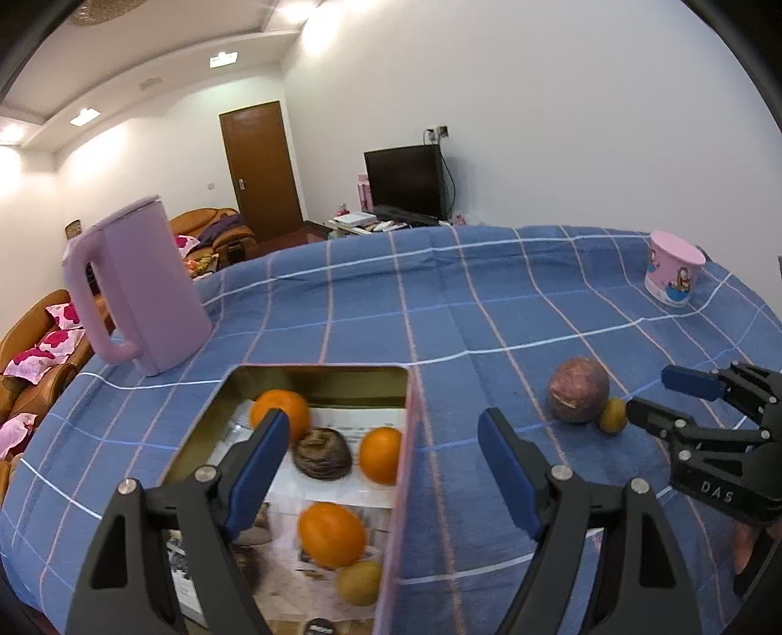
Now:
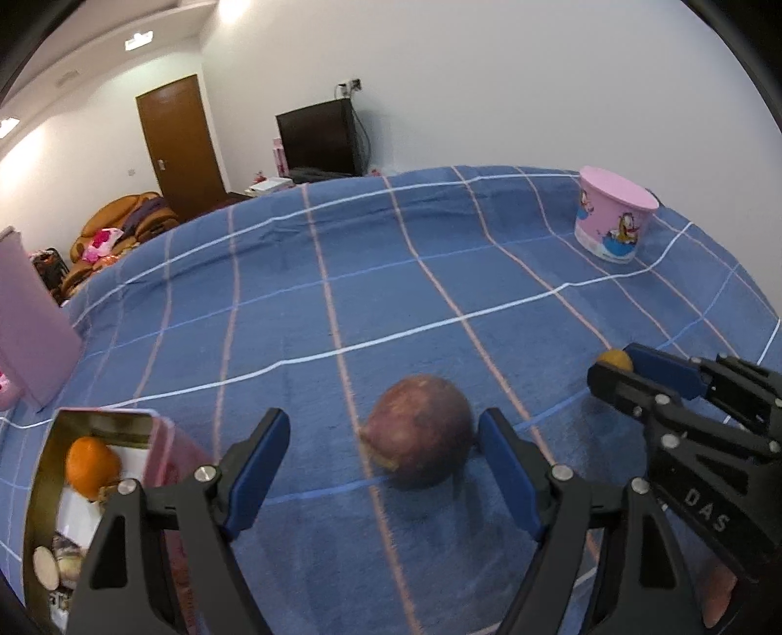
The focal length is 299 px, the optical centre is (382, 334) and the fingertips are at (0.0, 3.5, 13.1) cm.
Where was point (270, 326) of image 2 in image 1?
[445, 328]
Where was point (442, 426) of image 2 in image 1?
[600, 382]
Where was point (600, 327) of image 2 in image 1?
[665, 347]
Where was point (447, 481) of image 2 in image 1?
[589, 425]
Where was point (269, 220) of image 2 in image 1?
[429, 249]
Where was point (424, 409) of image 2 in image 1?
[592, 372]
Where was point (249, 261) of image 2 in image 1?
[410, 279]
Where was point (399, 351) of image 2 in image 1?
[546, 351]
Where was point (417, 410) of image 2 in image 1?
[588, 372]
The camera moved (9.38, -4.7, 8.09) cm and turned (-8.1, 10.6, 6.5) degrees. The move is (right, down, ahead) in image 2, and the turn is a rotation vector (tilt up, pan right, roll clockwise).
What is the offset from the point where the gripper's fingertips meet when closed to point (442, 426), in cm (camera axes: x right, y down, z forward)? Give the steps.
Same point in image 1: (600, 382)
Lens distortion: large, but it mostly cancels out here
With the camera's turn undone = (600, 382) rotated by (8.1, -10.6, -6.5) degrees = (525, 317)
Shift in y = 317 - 426 = -109 px
Pixels from centre = 317 - 334 = -17 px
Depth = (focal length × move down - pixels from centre × move ahead) / shift = (299 × (-4.7) - (-17) × 8.09) / (-109) = (-1405.3 - (-137.53)) / (-109) = -1267.77 / (-109) = 11.6 cm
Right of the camera ≈ 2.4 cm
Down from the camera ≈ 3.8 cm
From the fingertips = (right, down, depth) - fingertips = (2.4, 3.8, 11.6) - (0.0, 3.5, 13.1) = (2.4, 0.3, -1.5) cm
If I closed now, would that point be between the fingertips? maybe
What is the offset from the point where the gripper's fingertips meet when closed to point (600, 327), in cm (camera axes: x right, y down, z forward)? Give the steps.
Same point in image 1: (665, 347)
Lens distortion: too large to triangulate
Estimated depth ≈ 18.0 cm
Right of the camera ≈ 16.3 cm
Down from the camera ≈ -0.5 cm
From the fingertips = (right, down, depth) - fingertips = (16.3, -0.5, 18.0) - (0.0, 3.5, 13.1) = (16.3, -4.0, 4.9) cm
If I closed now, would that point be between the fingertips? no
